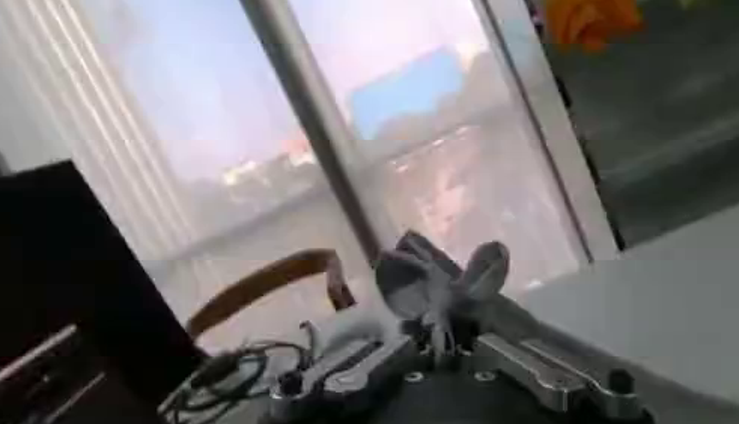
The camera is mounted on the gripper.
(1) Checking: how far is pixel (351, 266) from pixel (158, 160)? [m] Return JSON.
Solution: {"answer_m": 0.83}
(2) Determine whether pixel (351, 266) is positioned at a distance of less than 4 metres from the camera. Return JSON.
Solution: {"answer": true}
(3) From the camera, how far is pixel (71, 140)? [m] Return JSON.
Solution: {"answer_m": 1.96}
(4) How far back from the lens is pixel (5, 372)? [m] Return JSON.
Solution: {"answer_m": 0.44}
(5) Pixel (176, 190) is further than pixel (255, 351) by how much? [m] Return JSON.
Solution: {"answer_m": 1.11}
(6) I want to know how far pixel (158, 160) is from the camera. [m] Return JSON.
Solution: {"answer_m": 1.93}
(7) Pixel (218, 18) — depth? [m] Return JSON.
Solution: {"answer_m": 1.77}
